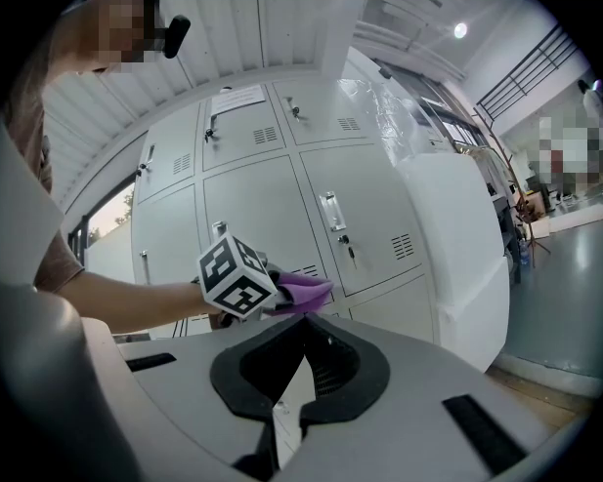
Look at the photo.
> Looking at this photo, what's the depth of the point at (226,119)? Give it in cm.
40.1cm
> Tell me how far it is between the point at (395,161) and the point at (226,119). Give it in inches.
23.8in
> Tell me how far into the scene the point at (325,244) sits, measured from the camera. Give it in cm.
35.8cm
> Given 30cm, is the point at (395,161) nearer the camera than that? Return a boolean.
False
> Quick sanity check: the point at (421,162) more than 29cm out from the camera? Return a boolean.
True
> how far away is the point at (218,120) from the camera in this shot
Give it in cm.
40.0cm
